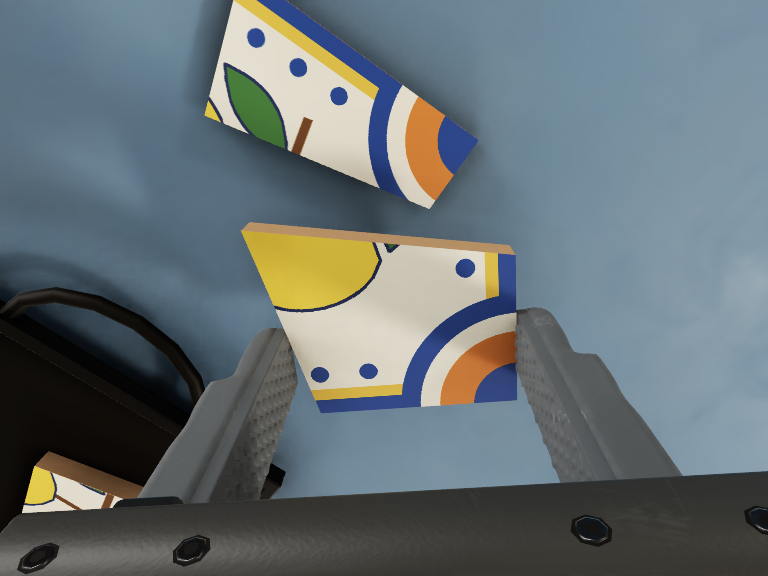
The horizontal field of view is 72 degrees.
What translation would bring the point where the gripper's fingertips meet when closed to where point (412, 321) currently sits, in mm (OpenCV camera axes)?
(3, -8, -8)

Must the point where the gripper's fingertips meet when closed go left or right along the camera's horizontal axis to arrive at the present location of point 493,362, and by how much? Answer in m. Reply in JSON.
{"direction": "right", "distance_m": 0.027}

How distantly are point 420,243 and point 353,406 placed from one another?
0.184ft

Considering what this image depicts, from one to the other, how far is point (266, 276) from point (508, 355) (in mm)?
75

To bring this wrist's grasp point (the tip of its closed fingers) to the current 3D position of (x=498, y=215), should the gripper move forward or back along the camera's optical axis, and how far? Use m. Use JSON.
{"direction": "forward", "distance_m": 0.027}

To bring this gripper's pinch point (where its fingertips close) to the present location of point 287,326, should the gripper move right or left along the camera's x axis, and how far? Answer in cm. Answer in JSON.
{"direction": "left", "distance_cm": 3.4}

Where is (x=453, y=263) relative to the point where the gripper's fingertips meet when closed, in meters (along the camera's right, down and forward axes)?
(0.014, -0.025, -0.015)

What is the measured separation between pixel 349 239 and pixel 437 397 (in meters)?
0.057

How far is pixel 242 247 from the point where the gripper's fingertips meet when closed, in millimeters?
75

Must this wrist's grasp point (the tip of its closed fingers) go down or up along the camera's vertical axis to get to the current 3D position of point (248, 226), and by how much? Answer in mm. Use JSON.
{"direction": "up", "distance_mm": 36}

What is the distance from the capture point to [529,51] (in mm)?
169

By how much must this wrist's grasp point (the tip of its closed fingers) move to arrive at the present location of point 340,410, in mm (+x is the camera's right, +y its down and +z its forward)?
(-19, 20, 4)

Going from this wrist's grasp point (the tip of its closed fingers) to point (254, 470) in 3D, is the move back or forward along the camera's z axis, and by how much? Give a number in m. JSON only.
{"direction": "back", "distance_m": 0.042}

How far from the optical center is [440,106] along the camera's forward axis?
0.578ft

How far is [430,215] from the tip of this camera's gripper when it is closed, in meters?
0.053

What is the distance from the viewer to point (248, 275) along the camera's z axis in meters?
0.201

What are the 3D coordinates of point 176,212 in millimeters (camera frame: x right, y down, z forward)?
(-75, -27, 193)

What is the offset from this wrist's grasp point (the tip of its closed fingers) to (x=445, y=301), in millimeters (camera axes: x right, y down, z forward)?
(12, -14, -11)

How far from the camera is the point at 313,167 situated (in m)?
0.185

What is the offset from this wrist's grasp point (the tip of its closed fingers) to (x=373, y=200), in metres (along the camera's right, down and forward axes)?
(-0.009, -0.049, 0.026)
